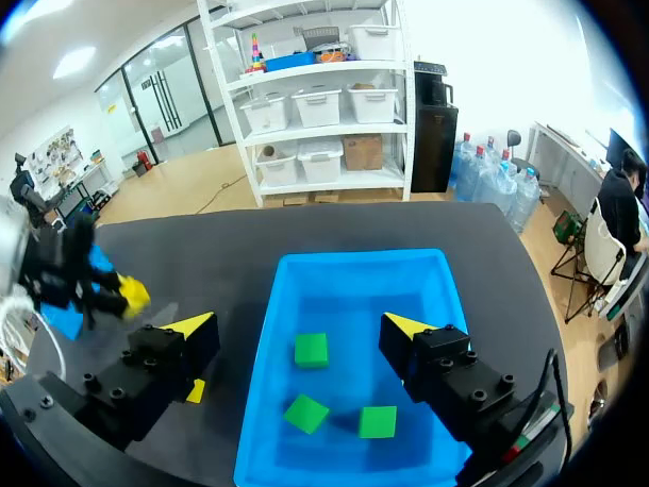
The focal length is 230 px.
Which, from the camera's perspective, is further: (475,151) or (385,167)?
(385,167)

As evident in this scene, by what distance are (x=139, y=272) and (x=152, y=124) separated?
12.913ft

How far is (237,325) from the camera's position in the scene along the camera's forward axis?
0.25m

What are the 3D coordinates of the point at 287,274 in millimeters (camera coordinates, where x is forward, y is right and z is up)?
(219, -36, -31)

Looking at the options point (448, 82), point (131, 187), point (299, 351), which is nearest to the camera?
point (299, 351)

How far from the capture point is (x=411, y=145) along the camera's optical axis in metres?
1.25

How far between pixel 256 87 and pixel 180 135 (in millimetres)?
2325

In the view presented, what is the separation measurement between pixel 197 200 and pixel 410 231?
2.10 metres

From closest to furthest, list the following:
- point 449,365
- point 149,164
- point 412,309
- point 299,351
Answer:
point 449,365 < point 299,351 < point 412,309 < point 149,164

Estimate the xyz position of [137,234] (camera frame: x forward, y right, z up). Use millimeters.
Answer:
(424, -469, 20)

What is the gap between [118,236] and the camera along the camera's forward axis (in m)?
0.43

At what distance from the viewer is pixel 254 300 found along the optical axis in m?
0.28

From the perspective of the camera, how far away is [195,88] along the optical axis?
7.502ft

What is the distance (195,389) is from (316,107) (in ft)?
4.54

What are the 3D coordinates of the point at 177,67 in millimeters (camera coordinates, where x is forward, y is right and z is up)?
(1968, -2093, 2592)

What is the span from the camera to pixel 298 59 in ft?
3.16

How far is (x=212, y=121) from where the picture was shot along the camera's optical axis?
2.64m

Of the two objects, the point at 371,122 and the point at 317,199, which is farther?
the point at 317,199

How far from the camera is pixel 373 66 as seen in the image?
0.93 metres

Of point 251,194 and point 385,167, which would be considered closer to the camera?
point 385,167

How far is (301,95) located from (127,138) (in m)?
3.94

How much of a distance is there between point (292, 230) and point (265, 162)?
1228 millimetres

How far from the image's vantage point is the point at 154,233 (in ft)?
1.36
